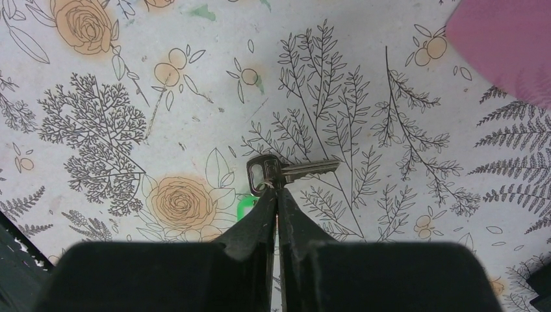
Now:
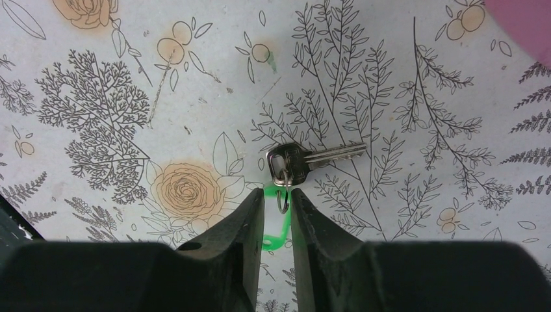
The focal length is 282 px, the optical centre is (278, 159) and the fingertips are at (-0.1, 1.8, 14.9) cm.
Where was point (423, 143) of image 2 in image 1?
[398, 157]
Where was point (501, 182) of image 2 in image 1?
[470, 191]
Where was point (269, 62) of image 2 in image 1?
[258, 84]
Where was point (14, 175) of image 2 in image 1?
[13, 190]
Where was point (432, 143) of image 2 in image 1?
[406, 157]
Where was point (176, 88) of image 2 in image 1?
[171, 107]
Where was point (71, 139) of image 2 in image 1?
[70, 155]
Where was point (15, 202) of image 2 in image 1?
[12, 216]
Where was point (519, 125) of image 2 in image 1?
[482, 140]
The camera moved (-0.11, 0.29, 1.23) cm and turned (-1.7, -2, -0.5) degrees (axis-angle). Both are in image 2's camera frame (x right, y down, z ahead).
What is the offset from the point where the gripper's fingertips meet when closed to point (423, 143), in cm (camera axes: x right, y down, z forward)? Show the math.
Same point in image 1: (398, 157)
Lens distortion: small
Without the rotation = (398, 157) rotated by (1.7, 2, 0.5) degrees = (410, 150)
Disparity in x = 410 - 423 = -13 px
Pixels from centre = 410 - 278 = 132 px
Depth = (focal length × move right - pixels from centre × move ahead) / disparity = (282 × (-0.11) - 132 × 1.23) / (-13) = (-31.02 - 162.36) / (-13) = -193.38 / (-13) = 14.9 cm
Right of the camera = (x - centre x) × depth / focal length = (423 - 278) × 14.9 / 282 = 7.7 cm
Down from the camera = (y - centre y) × depth / focal length = (143 - 159) × 14.9 / 282 = -0.8 cm
From the fingertips = (right, down, depth) - fingertips = (7.7, -0.8, 14.9) - (-0.1, 1.8, 14.9) = (7.8, -2.6, 0.0) cm
Is that point where the fingertips would close? no
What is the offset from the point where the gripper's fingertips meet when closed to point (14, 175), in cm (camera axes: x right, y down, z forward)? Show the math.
Same point in image 1: (13, 190)
Lens distortion: small
Without the rotation = (13, 190) rotated by (1.7, 2, 0.5) degrees = (31, 179)
Disparity in x = 31 - 14 = 17 px
Pixels from centre = 31 - 278 = -247 px
Depth = (focal length × move right - pixels from centre × move ahead) / disparity = (282 × (-0.11) - (-247) × 1.23) / 17 = (-31.02 - (-303.81)) / 17 = 272.79 / 17 = 16.0 cm
Right of the camera ≈ -15.2 cm
Down from the camera ≈ 1.0 cm
From the fingertips = (right, down, depth) - fingertips = (-15.2, 1.0, 16.0) - (-0.1, 1.8, 14.9) = (-15.1, -0.8, 1.1) cm
Is that point where the fingertips would close? no
